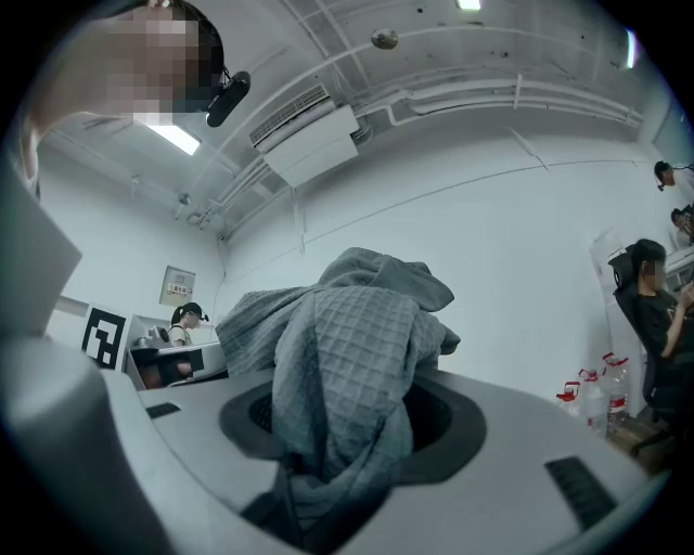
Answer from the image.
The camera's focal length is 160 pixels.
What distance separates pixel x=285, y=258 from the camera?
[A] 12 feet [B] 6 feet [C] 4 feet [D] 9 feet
B
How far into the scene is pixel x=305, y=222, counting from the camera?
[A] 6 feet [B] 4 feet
A
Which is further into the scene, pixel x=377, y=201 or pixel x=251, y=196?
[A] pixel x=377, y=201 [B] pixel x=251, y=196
B
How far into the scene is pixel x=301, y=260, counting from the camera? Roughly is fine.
6 feet
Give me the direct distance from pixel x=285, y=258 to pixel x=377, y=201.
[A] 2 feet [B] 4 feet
B
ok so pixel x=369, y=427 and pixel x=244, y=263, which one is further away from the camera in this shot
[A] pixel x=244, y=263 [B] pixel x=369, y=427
A
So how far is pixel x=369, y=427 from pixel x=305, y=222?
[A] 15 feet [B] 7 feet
B
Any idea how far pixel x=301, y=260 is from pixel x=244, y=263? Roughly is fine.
4 feet
